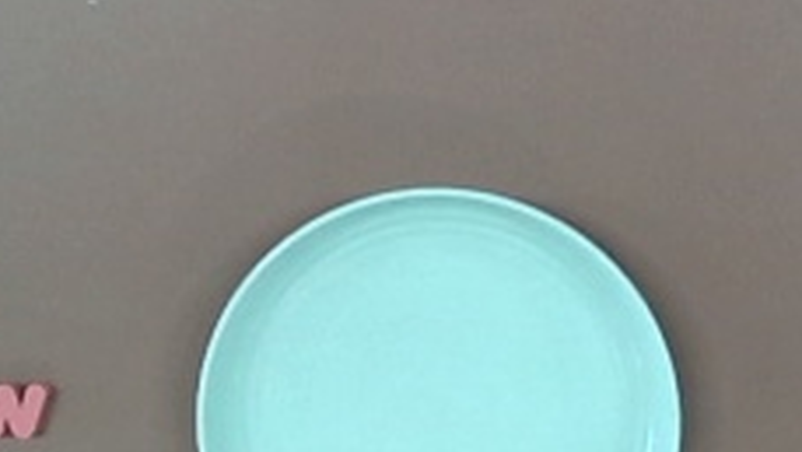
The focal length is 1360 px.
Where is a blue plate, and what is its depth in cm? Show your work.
Position in the image: (436, 380)
Opposite edges: (197, 423), (677, 423)
Size in the image = 677 - 197 = 480 px
Actual size ≈ 19.7 cm
Distance from the camera = focal length × actual size / size in the image = 1360 × 19.7 / 480 = 55.8 cm
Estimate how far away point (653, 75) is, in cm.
55.3
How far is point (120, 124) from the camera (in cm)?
56.7
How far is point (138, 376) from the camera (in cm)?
58.3
